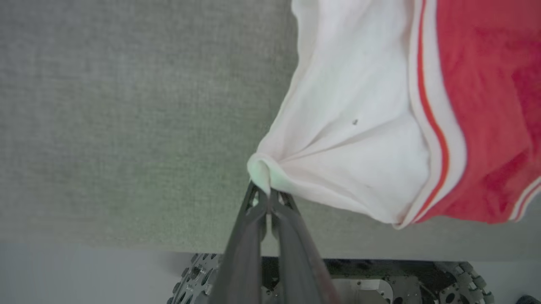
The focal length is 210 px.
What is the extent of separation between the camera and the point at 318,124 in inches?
3.90

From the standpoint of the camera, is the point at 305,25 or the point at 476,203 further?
the point at 476,203

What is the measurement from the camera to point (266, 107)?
103 mm

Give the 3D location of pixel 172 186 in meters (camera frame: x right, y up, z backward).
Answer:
(-0.055, -0.023, -0.117)

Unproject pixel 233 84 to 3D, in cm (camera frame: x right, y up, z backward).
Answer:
(-1.7, 2.9, -9.7)

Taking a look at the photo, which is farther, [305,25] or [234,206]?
[234,206]

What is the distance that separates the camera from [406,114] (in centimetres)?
10.2

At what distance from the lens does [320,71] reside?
0.091 meters

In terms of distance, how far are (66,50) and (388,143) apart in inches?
6.11

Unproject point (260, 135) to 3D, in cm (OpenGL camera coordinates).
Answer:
(-0.5, 0.5, -10.8)

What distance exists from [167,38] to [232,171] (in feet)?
0.232

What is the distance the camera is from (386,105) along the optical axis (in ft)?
0.323

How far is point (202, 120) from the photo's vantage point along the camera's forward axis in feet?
0.338

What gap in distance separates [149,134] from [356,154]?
0.345ft

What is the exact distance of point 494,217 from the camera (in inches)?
4.94

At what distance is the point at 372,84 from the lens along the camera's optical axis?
9.4 cm

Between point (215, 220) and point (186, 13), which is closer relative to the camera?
point (186, 13)

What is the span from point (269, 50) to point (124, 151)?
0.293ft

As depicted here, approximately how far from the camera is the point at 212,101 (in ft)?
0.328

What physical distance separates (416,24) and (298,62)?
0.055m

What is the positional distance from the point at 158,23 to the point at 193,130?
1.93 inches
